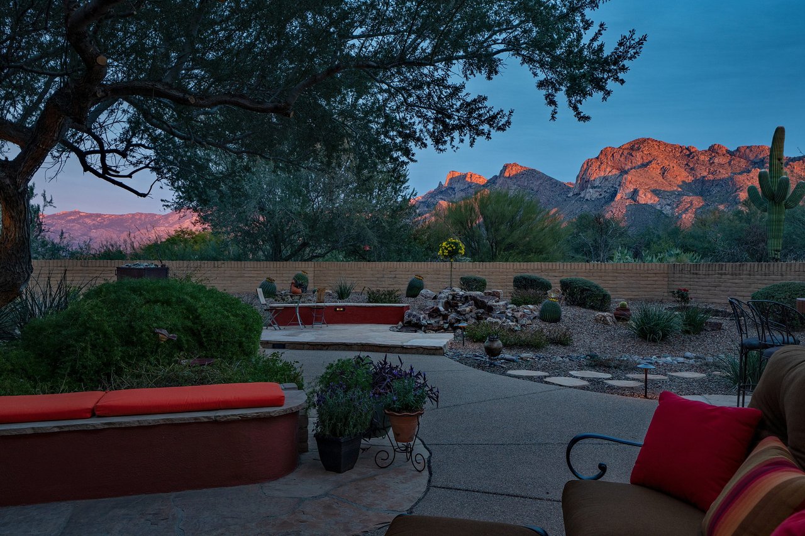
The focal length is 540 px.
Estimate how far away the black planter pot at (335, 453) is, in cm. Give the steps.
Opposite edges: (314, 438), (361, 438)
Physical span ≈ 32.5 cm
Span in pixels = 361 - 314 = 47 px
Distance = focal length * physical span / span in pixels = 540 * 32.5 / 47 = 373.4 cm
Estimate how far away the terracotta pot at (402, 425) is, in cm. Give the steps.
Opposite edges: (385, 413), (423, 413)
Physical span ≈ 27.2 cm
Span in pixels = 423 - 385 = 38 px
Distance = focal length * physical span / span in pixels = 540 * 27.2 / 38 = 386.5 cm
